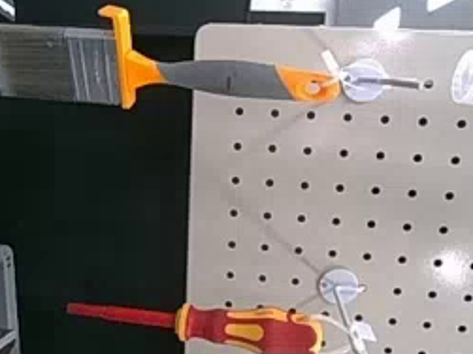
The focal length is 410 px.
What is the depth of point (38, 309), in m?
0.420
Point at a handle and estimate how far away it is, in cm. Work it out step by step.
Location: (276, 332)
Endpoints: (177, 327), (322, 336)
Size in the image = sqrt((322 - 177)^2 + (336 - 327)^2) = 145 px
True size: about 9.9 cm
Depth = focal length * true size / size in the image = 410 * 9.9 / 145 = 28.0 cm
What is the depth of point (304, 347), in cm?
27.6
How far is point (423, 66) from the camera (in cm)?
31.3
